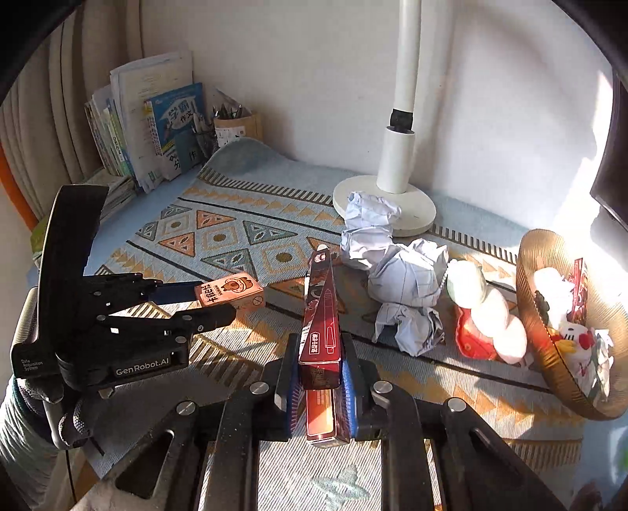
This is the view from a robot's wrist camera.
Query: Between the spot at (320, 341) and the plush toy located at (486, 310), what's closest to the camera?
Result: the spot at (320, 341)
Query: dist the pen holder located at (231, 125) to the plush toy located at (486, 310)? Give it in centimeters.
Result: 46.8 cm
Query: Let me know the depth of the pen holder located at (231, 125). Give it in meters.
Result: 0.357 m
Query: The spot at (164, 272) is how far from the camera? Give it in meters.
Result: 0.262 m
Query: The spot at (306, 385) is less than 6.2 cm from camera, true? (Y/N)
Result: N
